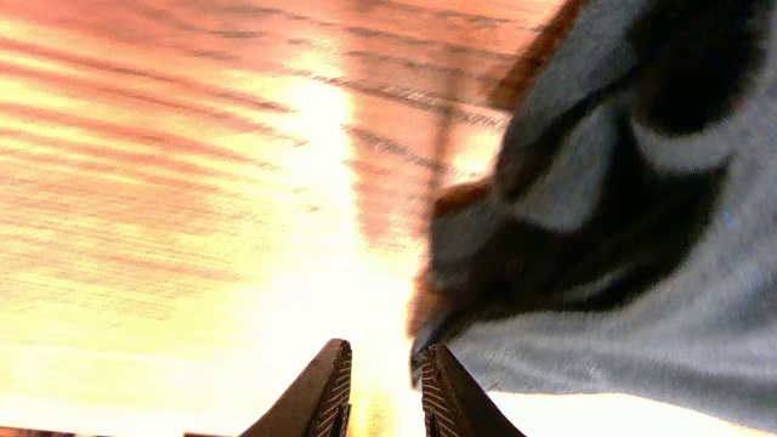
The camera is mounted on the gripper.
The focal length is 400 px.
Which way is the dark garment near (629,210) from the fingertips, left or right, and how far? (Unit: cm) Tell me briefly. 5.2 cm to the right, more or less.
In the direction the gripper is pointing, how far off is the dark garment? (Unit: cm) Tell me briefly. 0.5 cm or so.
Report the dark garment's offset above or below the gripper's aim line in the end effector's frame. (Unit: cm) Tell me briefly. Estimate: 3.7 cm up.
